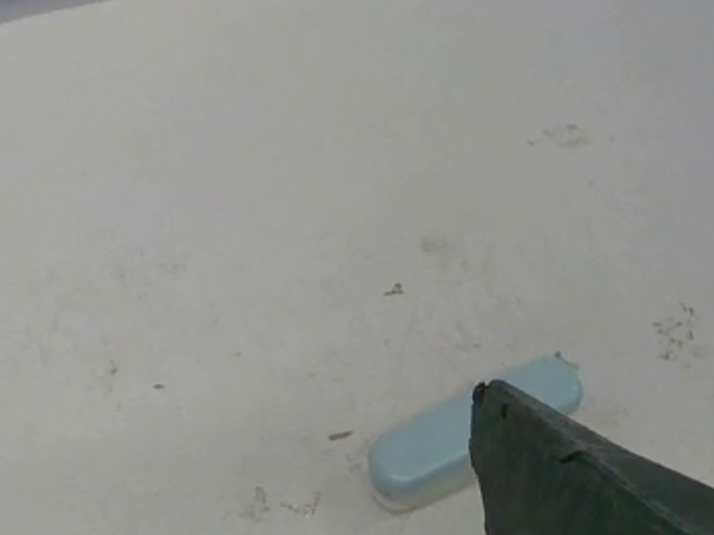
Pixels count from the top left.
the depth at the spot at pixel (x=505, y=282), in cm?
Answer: That's 50.3 centimetres.
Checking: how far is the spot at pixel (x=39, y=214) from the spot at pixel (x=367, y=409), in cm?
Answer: ~22.7 centimetres
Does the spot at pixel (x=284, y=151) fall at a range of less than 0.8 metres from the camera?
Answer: yes
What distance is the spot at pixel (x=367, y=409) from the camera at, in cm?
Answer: Around 45.4 centimetres.
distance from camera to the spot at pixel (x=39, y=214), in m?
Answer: The spot at pixel (x=39, y=214) sits about 0.503 metres away.
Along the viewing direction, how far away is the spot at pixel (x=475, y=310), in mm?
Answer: 492 millimetres or so.
